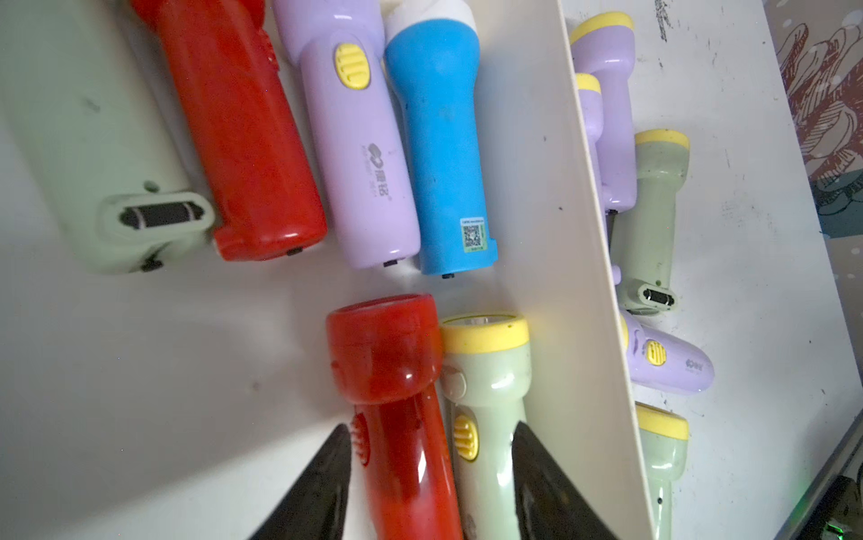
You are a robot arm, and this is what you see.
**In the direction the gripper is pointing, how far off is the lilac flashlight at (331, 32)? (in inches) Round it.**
3 in

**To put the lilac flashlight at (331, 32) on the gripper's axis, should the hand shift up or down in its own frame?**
up

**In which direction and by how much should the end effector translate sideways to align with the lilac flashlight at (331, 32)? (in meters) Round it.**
0.04 m left

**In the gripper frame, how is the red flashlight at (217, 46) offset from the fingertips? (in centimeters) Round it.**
7 cm left, then 10 cm up, then 6 cm forward

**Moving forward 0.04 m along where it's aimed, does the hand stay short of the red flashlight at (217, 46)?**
yes

